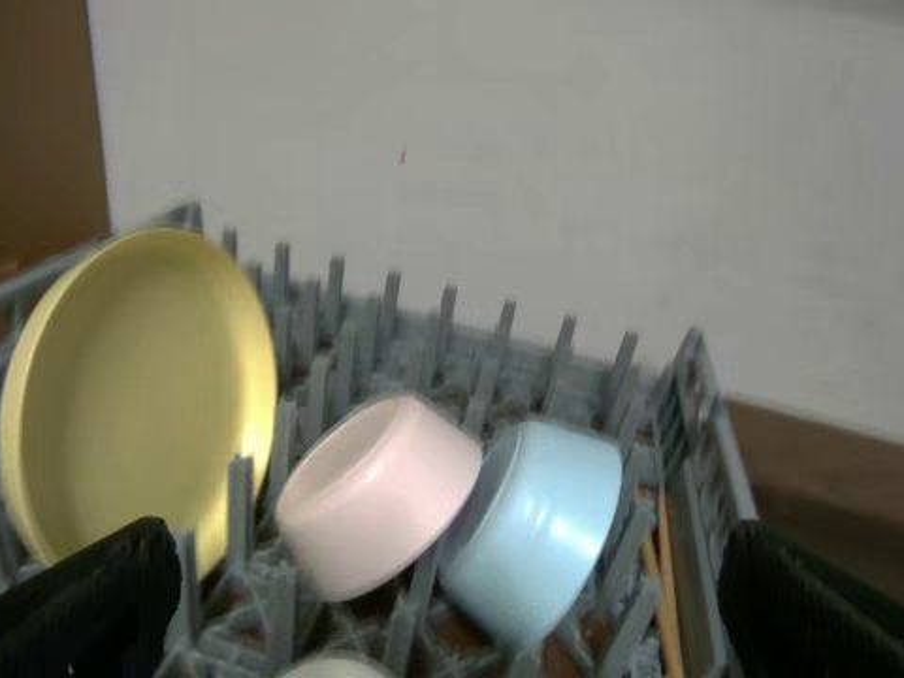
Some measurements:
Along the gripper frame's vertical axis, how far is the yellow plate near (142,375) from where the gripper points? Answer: 8.0 centimetres down
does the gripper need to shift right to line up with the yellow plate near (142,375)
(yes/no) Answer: No
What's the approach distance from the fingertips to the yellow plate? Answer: Approximately 19.8 centimetres
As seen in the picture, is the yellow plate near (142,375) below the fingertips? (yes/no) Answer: No
